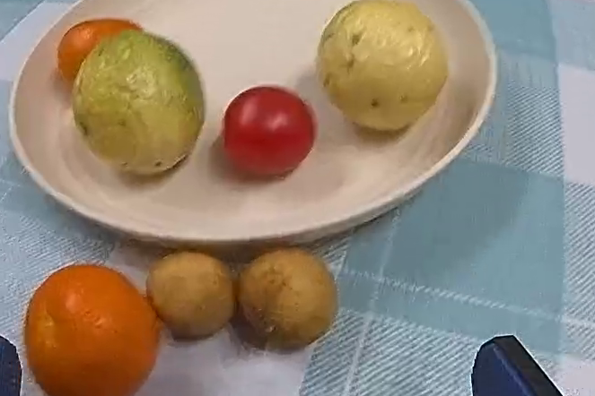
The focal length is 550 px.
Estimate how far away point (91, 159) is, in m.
0.223
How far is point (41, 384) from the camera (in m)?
0.144
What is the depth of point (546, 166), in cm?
19.8
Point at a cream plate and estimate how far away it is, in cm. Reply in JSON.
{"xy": [253, 5], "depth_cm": 28.5}
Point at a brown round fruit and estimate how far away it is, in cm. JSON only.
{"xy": [188, 288], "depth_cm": 15.7}
